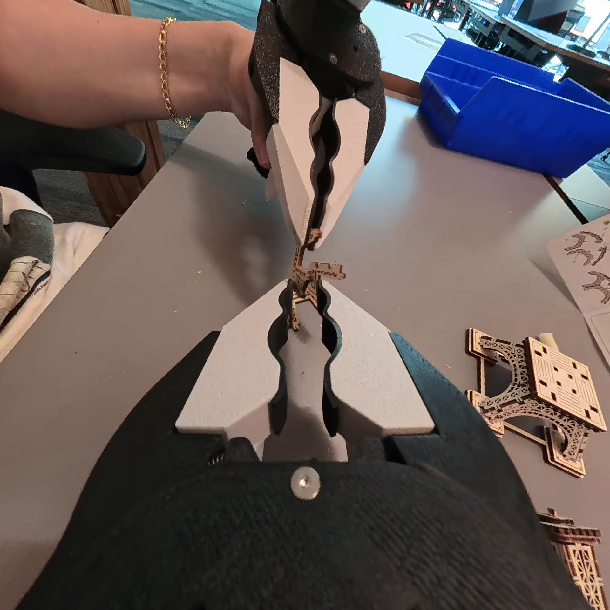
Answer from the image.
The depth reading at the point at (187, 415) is 6.6 cm.
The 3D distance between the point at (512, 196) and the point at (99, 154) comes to 57.0 cm.
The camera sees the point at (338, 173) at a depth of 14.9 cm.
